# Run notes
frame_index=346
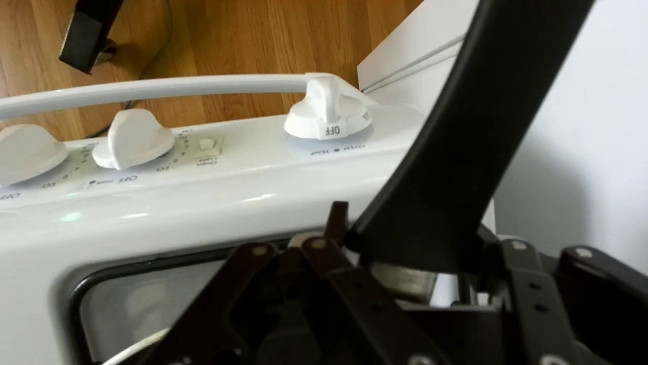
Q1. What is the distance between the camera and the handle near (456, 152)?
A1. 11.5cm

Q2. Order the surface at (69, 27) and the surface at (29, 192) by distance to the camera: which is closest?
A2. the surface at (29, 192)

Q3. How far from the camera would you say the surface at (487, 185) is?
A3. 12.0cm

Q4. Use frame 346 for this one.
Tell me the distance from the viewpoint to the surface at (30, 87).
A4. 103.5cm

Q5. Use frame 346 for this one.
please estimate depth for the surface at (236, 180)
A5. 22.7cm

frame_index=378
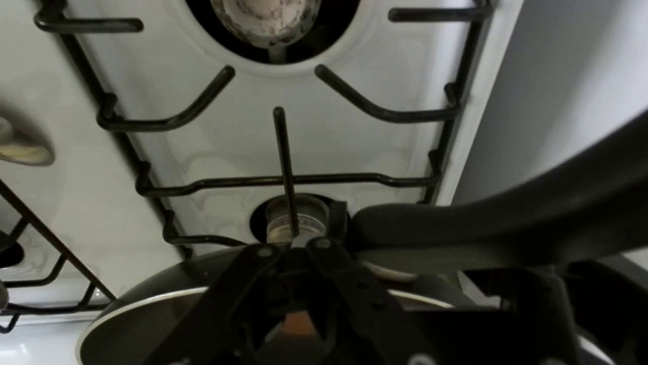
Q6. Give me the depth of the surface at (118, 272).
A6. 38.2cm

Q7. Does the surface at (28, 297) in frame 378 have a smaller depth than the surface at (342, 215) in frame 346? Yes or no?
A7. no

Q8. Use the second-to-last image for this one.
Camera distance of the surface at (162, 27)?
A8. 105.0cm

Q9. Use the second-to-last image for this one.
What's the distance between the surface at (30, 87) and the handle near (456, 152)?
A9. 129.1cm

